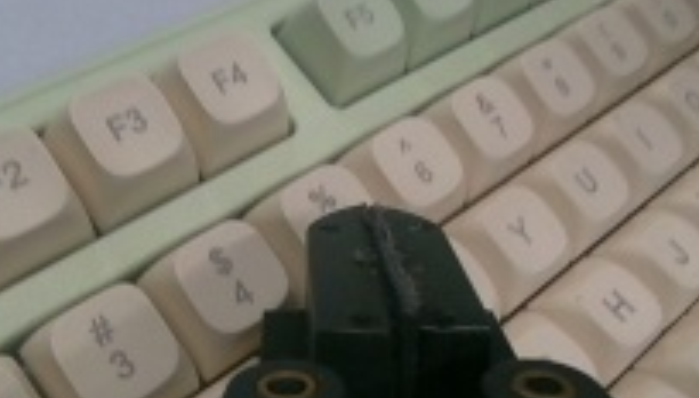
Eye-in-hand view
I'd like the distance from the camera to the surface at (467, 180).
13.0 centimetres.
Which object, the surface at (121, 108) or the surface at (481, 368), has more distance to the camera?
The surface at (121, 108).
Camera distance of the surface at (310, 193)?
11.2 centimetres.
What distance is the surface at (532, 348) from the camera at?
11.4 centimetres.
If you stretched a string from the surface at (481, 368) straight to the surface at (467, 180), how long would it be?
5.8 centimetres.
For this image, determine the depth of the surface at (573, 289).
12.4 centimetres.
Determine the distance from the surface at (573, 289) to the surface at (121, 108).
7.7 centimetres.
